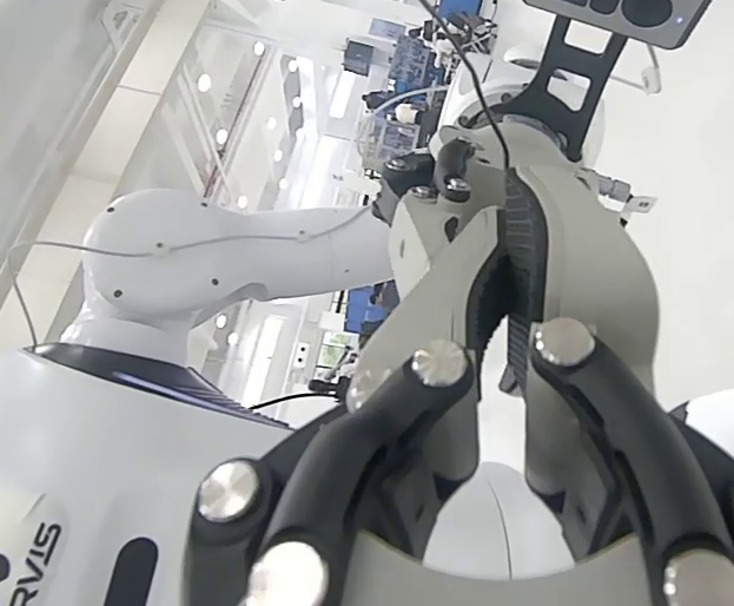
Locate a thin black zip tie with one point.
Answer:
(485,100)

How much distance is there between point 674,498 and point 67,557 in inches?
15.30

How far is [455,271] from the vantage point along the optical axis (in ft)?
0.350

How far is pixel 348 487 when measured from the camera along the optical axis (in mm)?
76

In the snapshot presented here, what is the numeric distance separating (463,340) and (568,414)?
0.022 metres

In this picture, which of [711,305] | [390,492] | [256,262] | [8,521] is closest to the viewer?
[390,492]

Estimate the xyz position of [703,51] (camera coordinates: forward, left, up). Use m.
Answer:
(1.641, -1.157, 0.849)

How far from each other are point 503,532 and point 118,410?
30.7 centimetres

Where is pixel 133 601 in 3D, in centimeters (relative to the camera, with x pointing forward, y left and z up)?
(38.5, 13.4, -17.5)

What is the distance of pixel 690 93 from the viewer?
169.1 centimetres

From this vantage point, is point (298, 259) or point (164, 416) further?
point (298, 259)

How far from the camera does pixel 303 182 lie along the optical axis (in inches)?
227.29

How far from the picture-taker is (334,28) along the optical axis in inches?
218.92

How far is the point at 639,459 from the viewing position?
70mm

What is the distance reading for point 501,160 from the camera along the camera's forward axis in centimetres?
20.2

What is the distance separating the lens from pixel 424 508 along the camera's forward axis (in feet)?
0.302

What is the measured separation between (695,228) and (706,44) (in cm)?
67.3

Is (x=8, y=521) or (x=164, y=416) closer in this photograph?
(x=8, y=521)
